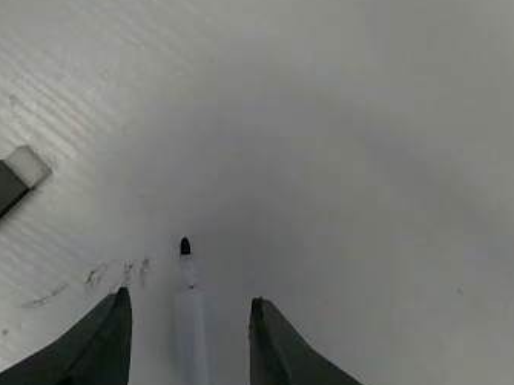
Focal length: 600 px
aim check on the thin white pen barrel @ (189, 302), tolerance 23 mm
Format: JSON
Answer:
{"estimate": false}
